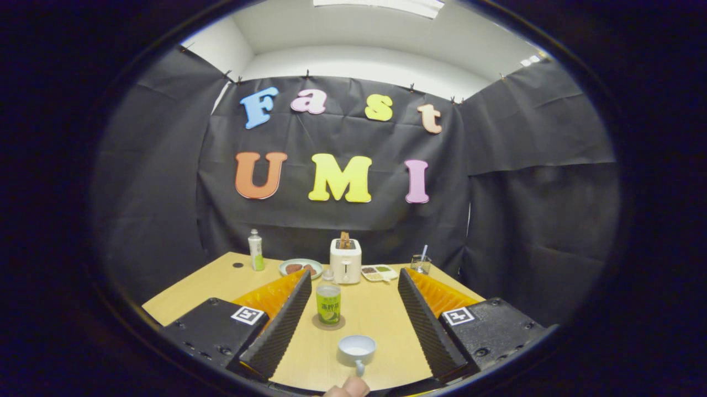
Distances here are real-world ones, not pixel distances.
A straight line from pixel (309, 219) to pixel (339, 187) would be 254 mm long.
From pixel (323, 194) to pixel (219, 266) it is 695 mm.
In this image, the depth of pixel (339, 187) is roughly 957 mm.
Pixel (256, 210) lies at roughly 855 mm from the camera.
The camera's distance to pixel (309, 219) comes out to 915 mm.
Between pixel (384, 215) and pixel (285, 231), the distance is 553 mm.
